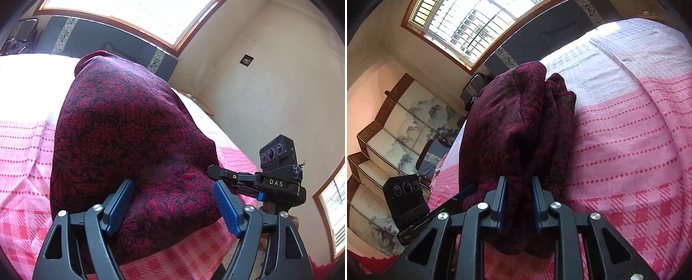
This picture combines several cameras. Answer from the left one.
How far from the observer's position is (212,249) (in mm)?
148

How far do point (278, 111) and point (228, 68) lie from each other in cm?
100.5

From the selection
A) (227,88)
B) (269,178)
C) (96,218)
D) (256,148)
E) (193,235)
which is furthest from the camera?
(227,88)

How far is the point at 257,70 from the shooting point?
4.417ft

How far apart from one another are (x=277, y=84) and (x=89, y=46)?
6.890 ft

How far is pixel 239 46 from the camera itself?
1.50m

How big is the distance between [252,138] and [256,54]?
4.218 ft

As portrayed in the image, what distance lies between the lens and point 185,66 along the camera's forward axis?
1.62 m

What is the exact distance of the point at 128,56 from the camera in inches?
40.27

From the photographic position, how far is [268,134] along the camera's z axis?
4.196ft

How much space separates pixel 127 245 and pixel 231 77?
2.11m

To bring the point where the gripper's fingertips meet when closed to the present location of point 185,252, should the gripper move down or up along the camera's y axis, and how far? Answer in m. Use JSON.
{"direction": "down", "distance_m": 0.099}

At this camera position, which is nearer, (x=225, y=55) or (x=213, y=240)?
(x=213, y=240)

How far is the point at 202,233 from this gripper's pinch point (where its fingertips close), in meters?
0.11

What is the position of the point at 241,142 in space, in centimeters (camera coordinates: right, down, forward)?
(86.9, -4.8, 154.3)

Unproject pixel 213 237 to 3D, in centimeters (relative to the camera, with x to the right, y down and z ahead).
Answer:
(6.3, 14.3, 16.7)

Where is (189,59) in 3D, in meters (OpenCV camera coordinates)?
(0.224, -1.215, 1.577)

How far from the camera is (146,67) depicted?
1205 millimetres

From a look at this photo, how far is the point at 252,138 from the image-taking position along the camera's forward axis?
1445 mm

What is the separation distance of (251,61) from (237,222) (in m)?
2.16

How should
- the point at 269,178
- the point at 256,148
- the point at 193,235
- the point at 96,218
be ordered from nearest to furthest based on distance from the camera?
1. the point at 96,218
2. the point at 269,178
3. the point at 193,235
4. the point at 256,148

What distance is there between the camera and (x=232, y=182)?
15.2cm

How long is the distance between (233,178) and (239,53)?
7.354ft

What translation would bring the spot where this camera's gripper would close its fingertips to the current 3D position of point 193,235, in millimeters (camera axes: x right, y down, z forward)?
(29, 91, 26)

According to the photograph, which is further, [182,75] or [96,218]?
[182,75]

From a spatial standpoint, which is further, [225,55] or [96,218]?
[225,55]

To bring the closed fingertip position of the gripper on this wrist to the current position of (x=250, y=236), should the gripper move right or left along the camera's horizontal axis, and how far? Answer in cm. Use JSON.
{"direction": "right", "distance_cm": 3.9}
